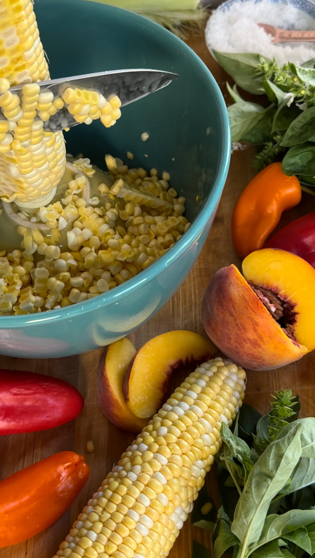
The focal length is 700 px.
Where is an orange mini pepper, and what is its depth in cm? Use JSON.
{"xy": [262, 208], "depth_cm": 54.9}
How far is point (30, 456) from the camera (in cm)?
49.6
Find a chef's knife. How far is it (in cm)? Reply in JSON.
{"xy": [105, 86], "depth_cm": 40.9}
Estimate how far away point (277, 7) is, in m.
0.65
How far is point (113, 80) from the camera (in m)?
0.41
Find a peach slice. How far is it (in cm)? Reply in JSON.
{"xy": [115, 386], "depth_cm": 48.8}
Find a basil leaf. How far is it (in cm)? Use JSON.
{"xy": [265, 485], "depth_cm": 41.3}
